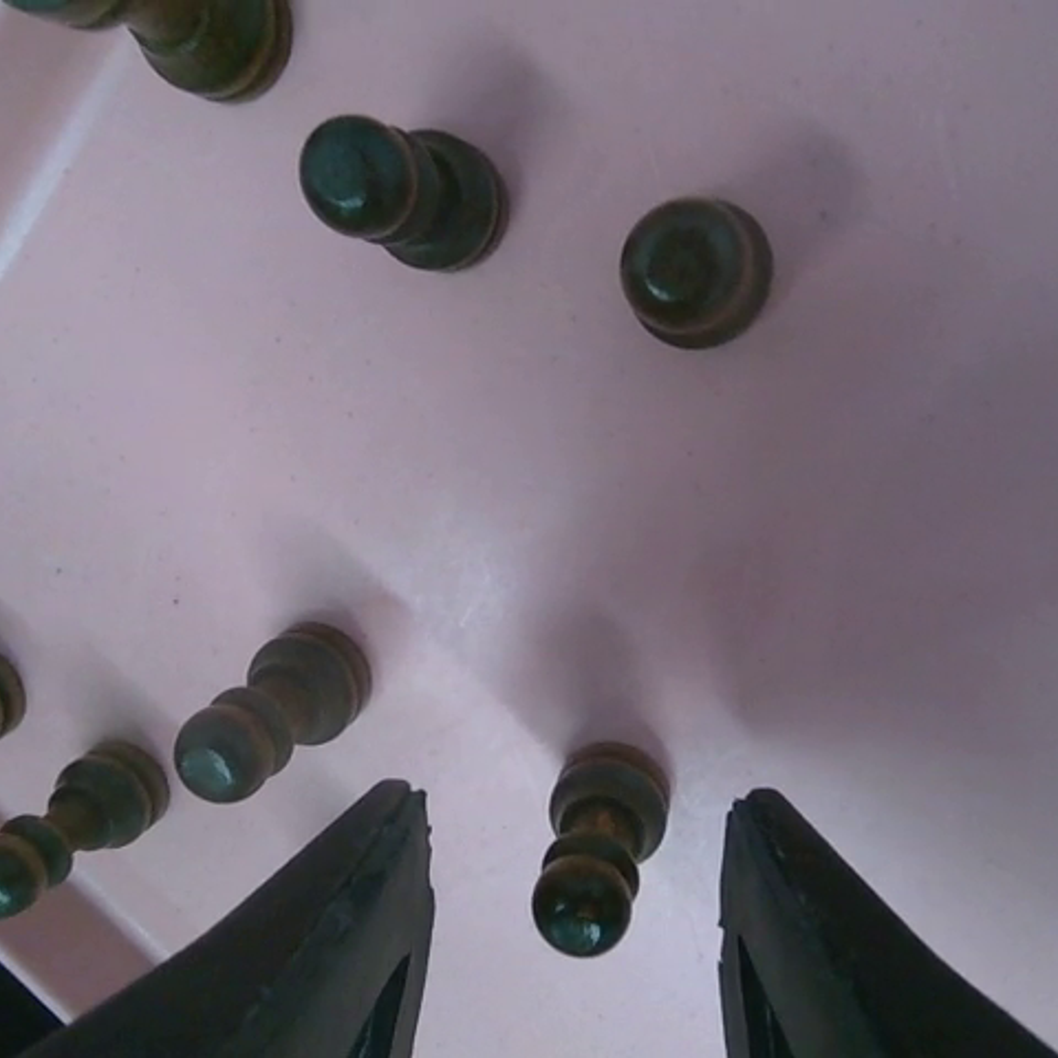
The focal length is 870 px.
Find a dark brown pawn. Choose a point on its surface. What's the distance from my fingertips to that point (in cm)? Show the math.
Where the fingertips would meet: at (583, 833), depth ≈ 9.5 cm
Dark brown pawn: at (305, 688), depth ≈ 11.0 cm
Forward = object depth - fingertip depth = 11.0 - 9.5 = 1.5 cm
Right of the fingertips ≈ -3.5 cm
Down from the fingertips ≈ -1.3 cm
Distance = √(forward² + right² + down²) = √(1.5² + (-3.5)² + (-1.3)²) = 4.0 cm
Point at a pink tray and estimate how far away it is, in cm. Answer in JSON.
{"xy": [913, 560], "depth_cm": 10.0}
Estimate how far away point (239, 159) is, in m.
0.106
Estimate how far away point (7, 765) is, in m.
0.138
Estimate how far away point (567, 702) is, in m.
0.114
